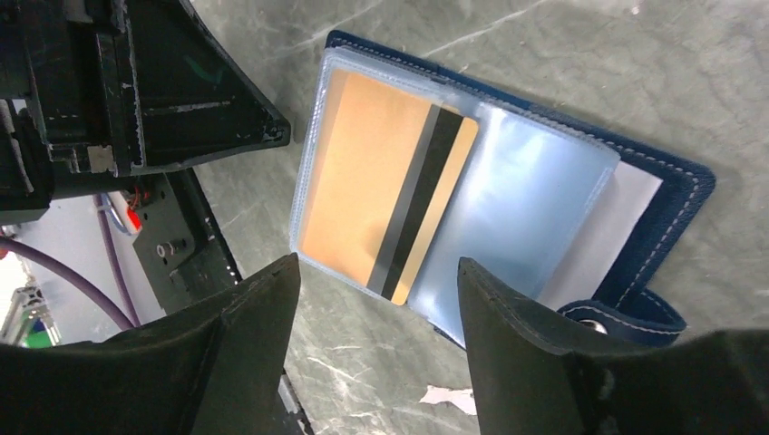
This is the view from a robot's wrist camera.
Operator: Robot, is the orange-gold credit card at (381, 190) under 0.56 inches from your finger tips?
Robot: no
Operator: Are my finger tips less than 7 inches off from the small white scrap at (444, 395)?
Robot: yes
Operator: The gripper needs to line up with the holder at (672, 181); what side-to-side move does that take (inches)? Positive means right.
Robot: 3.7
Operator: Tell me how much farther the gripper must advance to line up with the holder at (672, 181). Report lengths in inches.
Robot: 0.2
